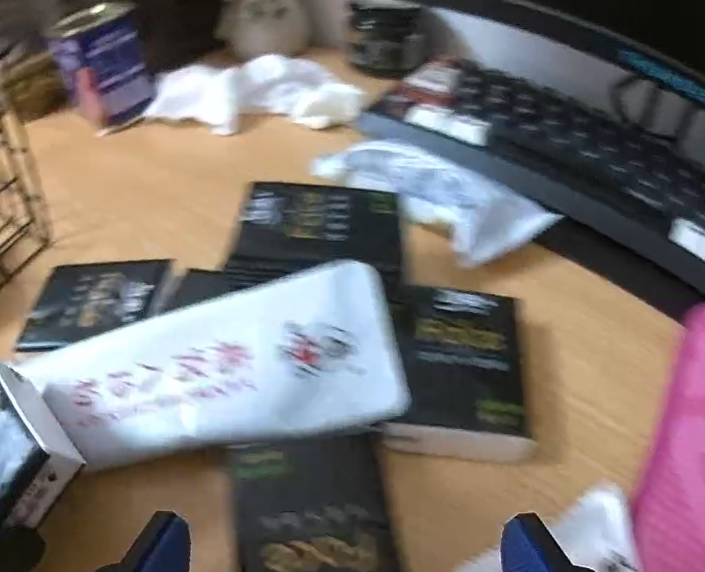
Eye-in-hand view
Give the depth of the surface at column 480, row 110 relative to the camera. About 273 millimetres from the camera.
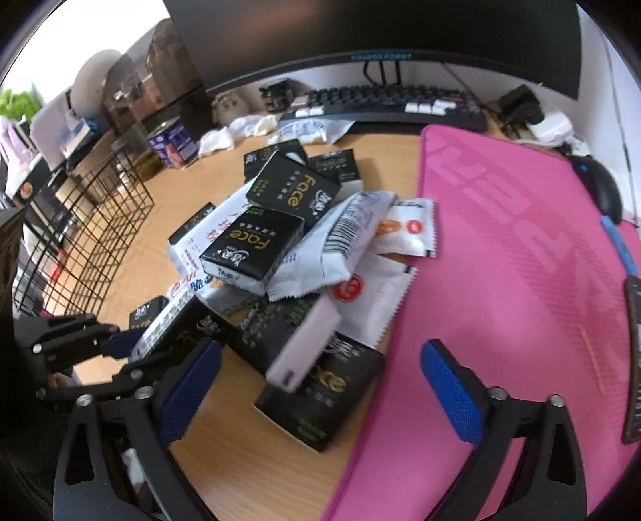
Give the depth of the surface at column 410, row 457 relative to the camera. About 97 millimetres from the camera.
